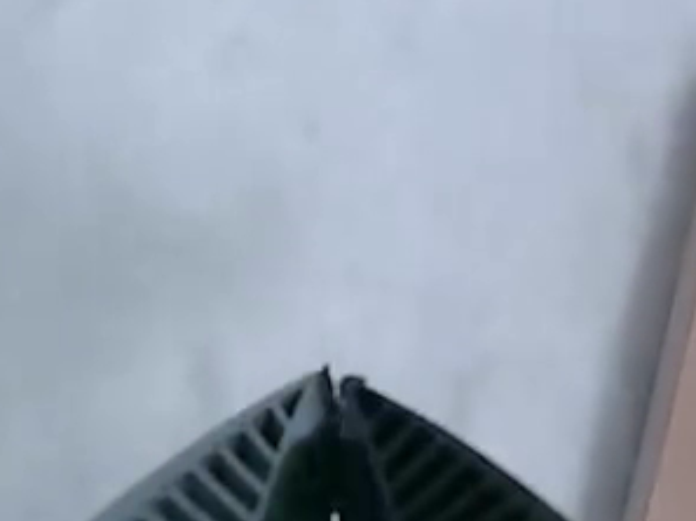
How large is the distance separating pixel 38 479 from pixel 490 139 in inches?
3.25

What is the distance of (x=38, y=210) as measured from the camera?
0.15 metres

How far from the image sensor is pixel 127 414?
0.16 m

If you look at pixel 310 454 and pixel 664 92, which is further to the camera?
pixel 664 92

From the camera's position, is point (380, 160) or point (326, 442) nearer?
point (326, 442)

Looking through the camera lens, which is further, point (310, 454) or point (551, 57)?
point (551, 57)

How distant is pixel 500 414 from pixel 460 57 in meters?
0.05

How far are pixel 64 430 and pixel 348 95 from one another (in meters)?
0.06

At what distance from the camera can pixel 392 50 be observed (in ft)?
0.52

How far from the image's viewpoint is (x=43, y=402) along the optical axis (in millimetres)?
156

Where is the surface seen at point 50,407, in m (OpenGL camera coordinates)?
(-0.043, -0.021, -0.156)

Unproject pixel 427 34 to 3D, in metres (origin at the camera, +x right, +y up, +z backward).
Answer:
(0.012, 0.034, -0.158)

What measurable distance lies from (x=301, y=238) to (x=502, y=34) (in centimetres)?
4.3

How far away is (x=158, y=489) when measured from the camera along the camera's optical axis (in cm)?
10.5

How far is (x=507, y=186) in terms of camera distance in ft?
0.52

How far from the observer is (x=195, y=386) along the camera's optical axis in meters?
0.16

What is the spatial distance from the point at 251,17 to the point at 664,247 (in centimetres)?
7.1

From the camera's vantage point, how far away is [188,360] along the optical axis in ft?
0.51

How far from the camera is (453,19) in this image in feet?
0.52

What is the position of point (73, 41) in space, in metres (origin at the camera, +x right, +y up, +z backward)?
(-0.040, 0.032, -0.155)
